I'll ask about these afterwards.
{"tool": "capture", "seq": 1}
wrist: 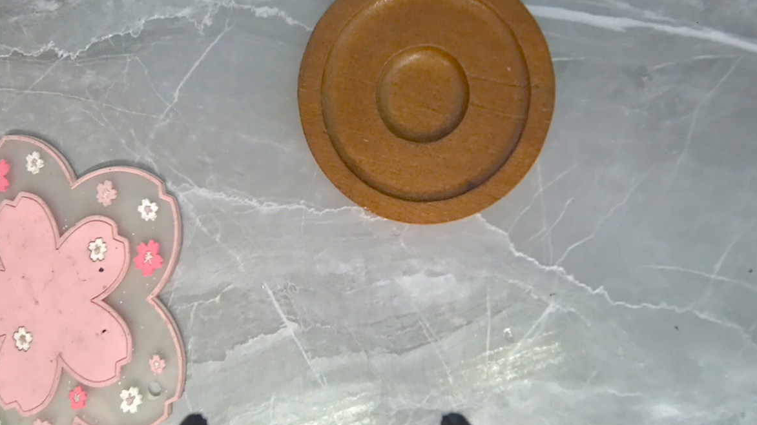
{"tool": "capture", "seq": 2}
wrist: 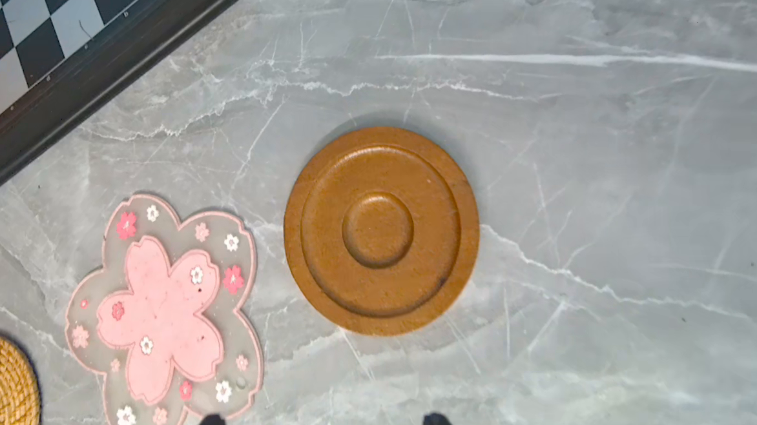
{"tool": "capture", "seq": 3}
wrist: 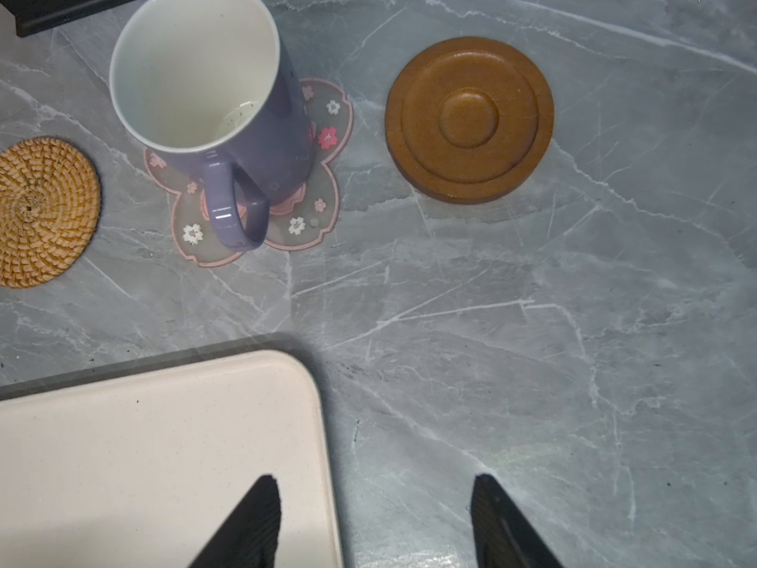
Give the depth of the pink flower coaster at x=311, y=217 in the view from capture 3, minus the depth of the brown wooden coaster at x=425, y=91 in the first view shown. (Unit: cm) 5.6
